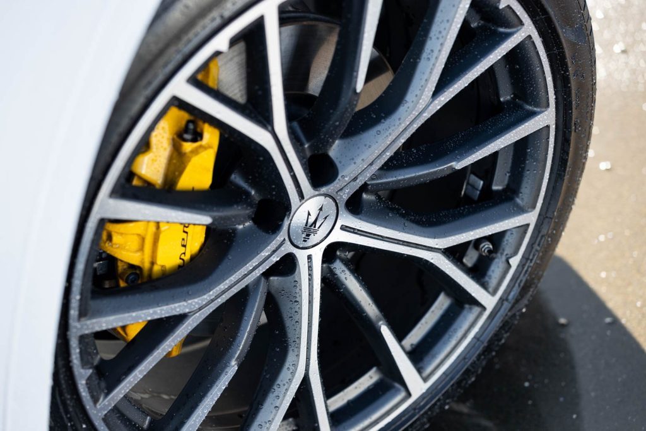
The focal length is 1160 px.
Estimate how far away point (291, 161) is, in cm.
110.9
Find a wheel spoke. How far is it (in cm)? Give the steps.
Pixel: (183, 285)
Endpoints: (73, 329), (280, 246)
Span in pixels = √((280 - 73)² + (329 - 246)²) = 223 px
True span ≈ 21.2 cm
Depth = focal length × true span / span in pixels = 1160 × 21.2 / 223 = 110.3 cm
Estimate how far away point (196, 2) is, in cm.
97.9
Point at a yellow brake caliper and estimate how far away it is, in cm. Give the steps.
Pixel: (164, 170)
Endpoints: (123, 338), (214, 59)
Span in pixels = √((214 - 123)² + (338 - 59)²) = 293 px
True span ≈ 27.6 cm
Depth = focal length × true span / span in pixels = 1160 × 27.6 / 293 = 109.3 cm
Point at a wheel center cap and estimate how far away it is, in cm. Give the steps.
Pixel: (313, 221)
Endpoints: (294, 245), (331, 197)
Span in pixels = √((331 - 294)² + (245 - 197)²) = 61 px
True span ≈ 5.9 cm
Depth = focal length × true span / span in pixels = 1160 × 5.9 / 61 = 112.2 cm
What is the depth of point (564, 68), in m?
1.28
